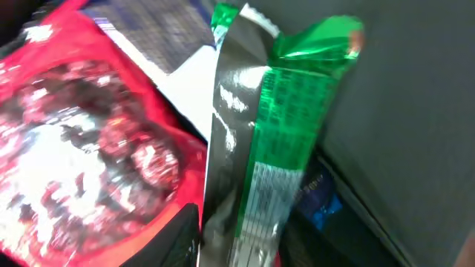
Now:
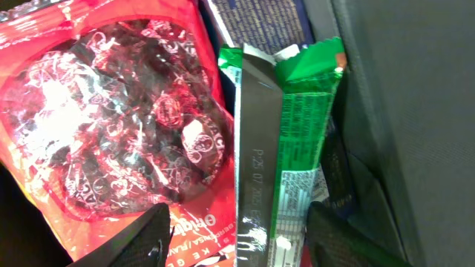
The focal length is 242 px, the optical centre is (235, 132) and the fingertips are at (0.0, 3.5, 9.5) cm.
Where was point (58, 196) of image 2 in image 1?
[34, 247]
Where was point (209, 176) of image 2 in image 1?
[171, 193]
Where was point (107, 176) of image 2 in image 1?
[73, 217]
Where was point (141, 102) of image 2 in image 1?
[86, 141]
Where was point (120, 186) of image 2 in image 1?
[92, 223]
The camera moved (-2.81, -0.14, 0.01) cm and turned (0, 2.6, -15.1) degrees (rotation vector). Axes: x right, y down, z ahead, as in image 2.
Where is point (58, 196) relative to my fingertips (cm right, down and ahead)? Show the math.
Match in image 1: (34, 247)
Lens distortion: small
Corrected for the turn = (34, 247) rotated by (0, -2.6, 15.1) degrees = (-10, 192)
Shift in x = -10 - 58 = -68 px
Pixels from centre = -10 - 235 = -245 px
Depth = (focal length · move right - pixels from centre · move ahead) / shift = (242 · (-2.81) - (-245) · 0.01) / (-68) = (-680.02 - (-2.45)) / (-68) = -677.57 / (-68) = 10.0 cm
Right of the camera = (x - centre x) · depth / focal length = (58 - 235) · 10.0 / 242 = -7.3 cm
Down from the camera = (y - centre y) · depth / focal length = (196 - 132) · 10.0 / 242 = 2.6 cm
Offset = (right, down, depth) - fingertips = (-7.3, 2.6, 10.0) - (0.0, 3.5, 9.5) = (-7.3, -0.9, 0.5) cm
Between the fingers? no
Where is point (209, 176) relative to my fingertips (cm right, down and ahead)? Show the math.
Match in image 1: (171, 193)
Lens distortion: small
Corrected for the turn = (171, 193) rotated by (0, -2.6, 15.1) degrees = (145, 173)
Shift in x = 145 - 209 = -64 px
Pixels from centre = 145 - 235 = -90 px
Depth = (focal length · move right - pixels from centre · move ahead) / shift = (242 · (-2.81) - (-90) · 0.01) / (-64) = (-680.02 - (-0.9)) / (-64) = -679.12 / (-64) = 10.6 cm
Right of the camera = (x - centre x) · depth / focal length = (209 - 235) · 10.6 / 242 = -1.1 cm
Down from the camera = (y - centre y) · depth / focal length = (176 - 132) · 10.6 / 242 = 1.9 cm
Offset = (right, down, depth) - fingertips = (-1.1, 1.9, 10.6) - (0.0, 3.5, 9.5) = (-1.1, -1.6, 1.1) cm
Between the fingers? no
